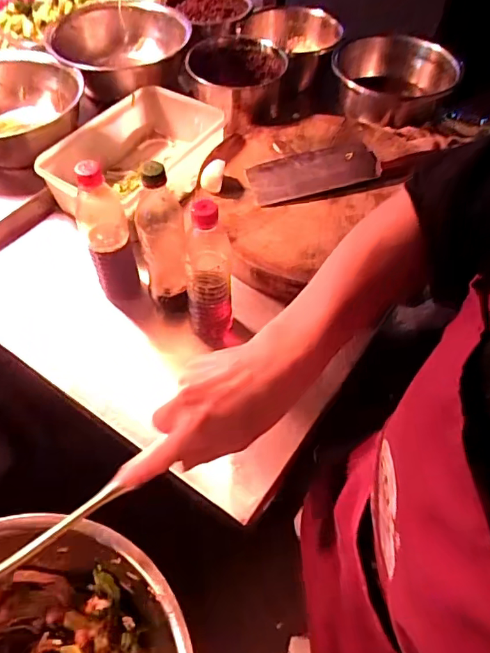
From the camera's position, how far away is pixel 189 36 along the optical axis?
999 millimetres

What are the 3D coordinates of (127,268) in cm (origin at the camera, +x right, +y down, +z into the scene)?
(-18.3, -9.1, 76.4)

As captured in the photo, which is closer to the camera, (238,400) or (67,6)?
(238,400)

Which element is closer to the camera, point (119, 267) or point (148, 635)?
point (148, 635)

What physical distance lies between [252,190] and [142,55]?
1.706 feet

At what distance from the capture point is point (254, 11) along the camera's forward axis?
113.7cm

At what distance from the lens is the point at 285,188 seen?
0.844 m

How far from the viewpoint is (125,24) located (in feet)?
3.482

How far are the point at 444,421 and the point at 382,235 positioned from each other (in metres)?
0.192

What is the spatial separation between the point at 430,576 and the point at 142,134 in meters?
0.920

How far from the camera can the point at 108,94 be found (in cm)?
98.5

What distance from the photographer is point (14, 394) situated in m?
0.988

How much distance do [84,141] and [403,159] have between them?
1.817 feet

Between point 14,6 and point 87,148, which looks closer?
point 87,148

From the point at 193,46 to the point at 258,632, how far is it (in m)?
1.349

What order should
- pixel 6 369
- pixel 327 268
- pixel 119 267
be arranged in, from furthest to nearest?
pixel 6 369 > pixel 119 267 > pixel 327 268

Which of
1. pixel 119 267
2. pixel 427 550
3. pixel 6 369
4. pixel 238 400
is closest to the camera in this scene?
pixel 427 550

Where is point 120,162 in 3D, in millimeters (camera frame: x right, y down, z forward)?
(-241, -318, 948)

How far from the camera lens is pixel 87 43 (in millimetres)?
1050

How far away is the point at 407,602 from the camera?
275mm

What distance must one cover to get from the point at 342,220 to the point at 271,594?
0.978 meters

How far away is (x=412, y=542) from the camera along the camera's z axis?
0.270 m

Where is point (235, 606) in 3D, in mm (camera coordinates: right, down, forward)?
(-25, 708, 1239)
